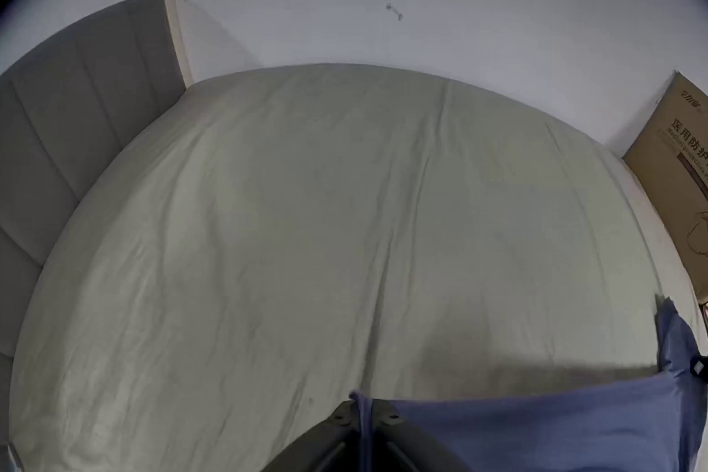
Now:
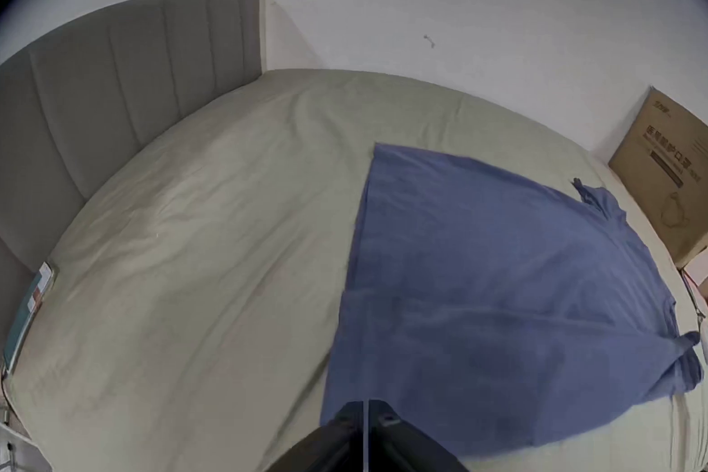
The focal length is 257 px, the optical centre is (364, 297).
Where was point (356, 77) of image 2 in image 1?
[293, 80]
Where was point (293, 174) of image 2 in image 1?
[154, 385]
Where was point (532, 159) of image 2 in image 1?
[548, 209]
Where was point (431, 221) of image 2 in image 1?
out of view
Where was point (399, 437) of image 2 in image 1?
on the gripper
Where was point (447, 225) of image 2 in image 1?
out of view
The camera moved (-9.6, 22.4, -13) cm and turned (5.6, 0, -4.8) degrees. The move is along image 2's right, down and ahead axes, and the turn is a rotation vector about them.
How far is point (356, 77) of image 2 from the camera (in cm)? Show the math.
In image 1: (293, 80)
Lens distortion: too large to triangulate
Depth by eye ≈ 60.3 cm
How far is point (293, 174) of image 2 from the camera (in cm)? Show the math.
In image 1: (154, 385)
Lens distortion: too large to triangulate
Depth by eye ≈ 28.2 cm
